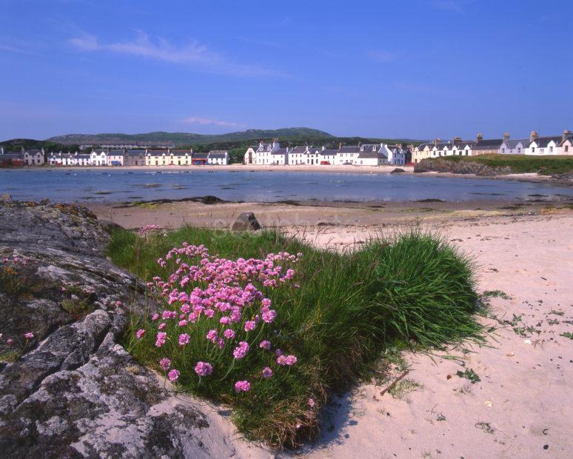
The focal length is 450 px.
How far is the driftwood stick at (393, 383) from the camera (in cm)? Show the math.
Endpoints: (380, 395), (408, 369)
Actual size ≈ 32.8 cm
Size in the image = √((408 − 380)² + (395 − 369)²) = 38 px
Distance from the camera = focal length × actual size / size in the image = 450 × 32.8 / 38 = 388.4 cm
